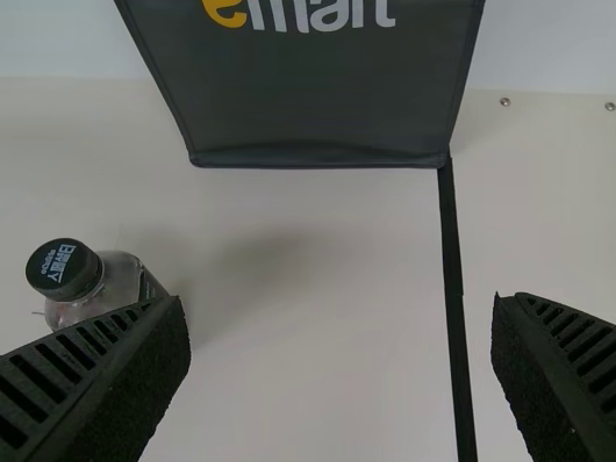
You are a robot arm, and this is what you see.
To sit in the horizontal centre of the image, should the bottle move right or left?
right

Estimate the width of the cap seen at (63, 269): is it above 2.8 inches? (yes/no)
No.

To move the bottle seen at (84, 283) onto the spot where the cap seen at (63, 269) is, which way and how far in camera left/right, up/down and forward/back? [inches] Positive means right and down and forward.
-0.4, -0.4, -0.2

